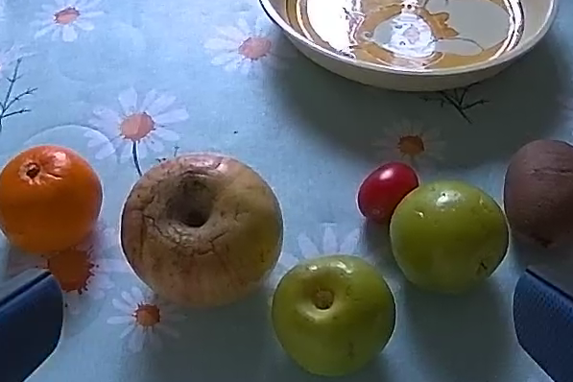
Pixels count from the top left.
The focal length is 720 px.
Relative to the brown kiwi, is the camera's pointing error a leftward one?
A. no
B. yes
B
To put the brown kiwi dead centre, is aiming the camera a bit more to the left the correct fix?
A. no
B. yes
A
